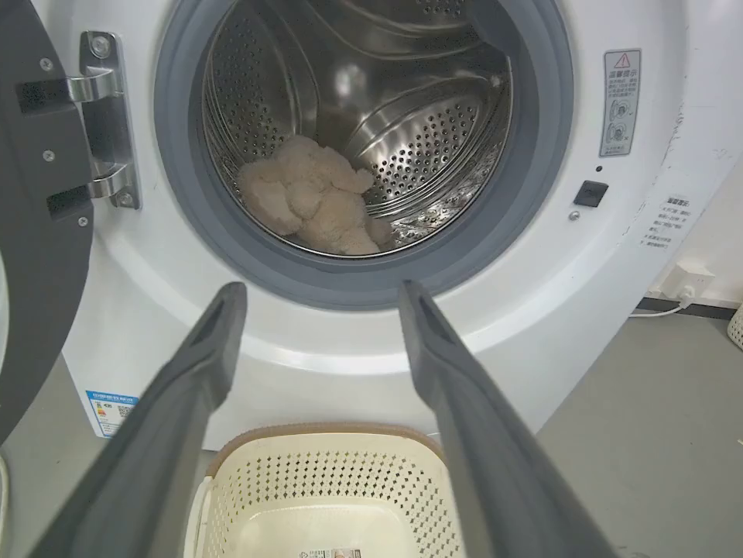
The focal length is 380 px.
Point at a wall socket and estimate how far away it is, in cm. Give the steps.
Location: (689, 276)
Endpoints: (675, 299), (699, 264)
Span in pixels = sqrt((699 - 675)**2 + (299 - 264)**2) = 42 px
True span ~ 11.0 cm
Distance = focal length * true span / span in pixels = 380 * 11.0 / 42 = 99.5 cm
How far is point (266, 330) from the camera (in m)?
0.428
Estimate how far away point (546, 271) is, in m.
0.369
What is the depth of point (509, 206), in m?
0.337
